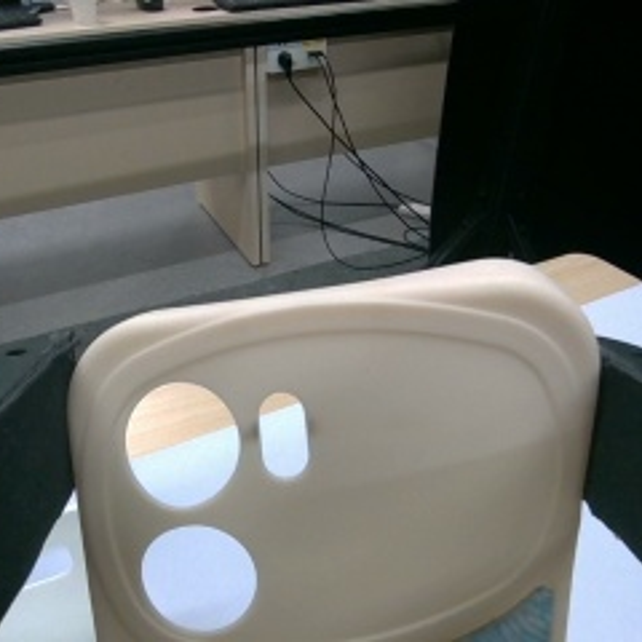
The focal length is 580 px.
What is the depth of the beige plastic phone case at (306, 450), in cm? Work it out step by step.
Physical span ≈ 7.7 cm
Opposite edges: (73, 450), (587, 450)
Span in the image = 587 - 73 = 514 px
Distance from the camera = focal length · physical span / span in the image = 580 · 7.7 / 514 = 8.7 cm
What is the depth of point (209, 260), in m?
1.90
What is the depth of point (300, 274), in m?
1.80
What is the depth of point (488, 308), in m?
0.08
